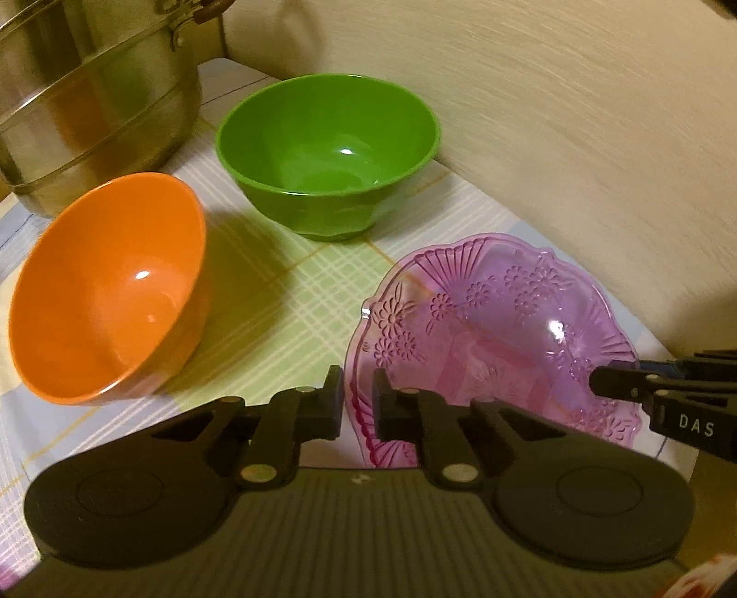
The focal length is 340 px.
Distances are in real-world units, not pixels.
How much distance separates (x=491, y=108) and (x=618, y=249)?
0.493 feet

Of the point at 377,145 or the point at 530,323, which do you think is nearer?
the point at 530,323

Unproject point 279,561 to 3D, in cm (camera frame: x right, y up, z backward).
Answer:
(-1.2, -4.0, -3.8)

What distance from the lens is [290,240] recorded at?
247 millimetres

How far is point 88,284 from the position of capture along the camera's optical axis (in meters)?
0.18

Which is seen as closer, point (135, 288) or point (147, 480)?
point (147, 480)

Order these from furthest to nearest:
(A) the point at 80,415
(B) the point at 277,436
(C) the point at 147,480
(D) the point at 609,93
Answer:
(A) the point at 80,415, (D) the point at 609,93, (B) the point at 277,436, (C) the point at 147,480

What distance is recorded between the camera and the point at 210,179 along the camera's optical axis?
0.28 metres

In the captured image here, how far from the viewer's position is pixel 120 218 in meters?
0.18

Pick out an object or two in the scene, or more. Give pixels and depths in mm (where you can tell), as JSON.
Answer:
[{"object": "pink patterned glass plate", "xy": [498, 341]}, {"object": "orange bowl", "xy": [111, 295], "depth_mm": 195}, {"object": "green bowl", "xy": [327, 152], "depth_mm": 262}, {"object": "tablecloth", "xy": [286, 295], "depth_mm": 224}, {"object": "beige wall", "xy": [576, 138], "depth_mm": 191}, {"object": "steel stacked steamer pot", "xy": [88, 92]}]

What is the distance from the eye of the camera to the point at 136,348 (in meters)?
0.19

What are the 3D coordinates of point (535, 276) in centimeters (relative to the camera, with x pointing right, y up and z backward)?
(11.0, 1.0, -19.5)

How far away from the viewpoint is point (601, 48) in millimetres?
132

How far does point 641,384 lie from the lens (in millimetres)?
129

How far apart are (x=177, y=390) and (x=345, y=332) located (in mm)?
114

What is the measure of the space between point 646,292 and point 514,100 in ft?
0.61

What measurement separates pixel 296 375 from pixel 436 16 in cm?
28.5

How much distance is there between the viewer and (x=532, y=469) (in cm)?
5.6
